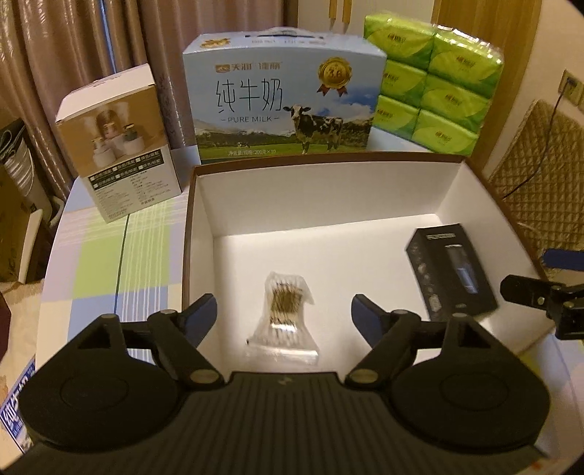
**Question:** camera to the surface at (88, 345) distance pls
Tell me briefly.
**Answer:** Around 0.068 meters.

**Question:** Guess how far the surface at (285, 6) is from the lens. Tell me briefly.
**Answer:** Estimated at 0.895 meters.

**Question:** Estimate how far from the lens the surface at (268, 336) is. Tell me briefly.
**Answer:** It's roughly 0.255 meters from the lens.

